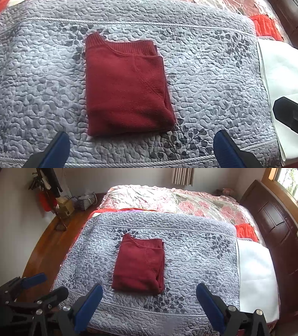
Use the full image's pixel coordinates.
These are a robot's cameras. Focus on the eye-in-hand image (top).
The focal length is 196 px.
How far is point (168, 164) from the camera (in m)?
0.483
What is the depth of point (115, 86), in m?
0.502
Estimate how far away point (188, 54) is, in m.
0.665
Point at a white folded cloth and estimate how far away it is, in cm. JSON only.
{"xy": [288, 81], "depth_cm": 73.7}
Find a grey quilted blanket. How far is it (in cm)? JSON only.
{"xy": [30, 84], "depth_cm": 48.4}
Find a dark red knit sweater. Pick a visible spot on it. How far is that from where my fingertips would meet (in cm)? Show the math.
Where the fingertips would meet: pixel (141, 128), depth ≈ 13.1 cm
Dark red knit sweater: pixel (128, 87), depth ≈ 50.8 cm
Ahead = object depth - fingertip depth = 50.8 - 13.1 = 37.7 cm
Right of the fingertips ≈ -3.6 cm
Down from the fingertips ≈ -0.8 cm
Total distance = √(ahead² + right² + down²) = √(37.7² + (-3.6)² + (-0.8)²) = 37.9 cm
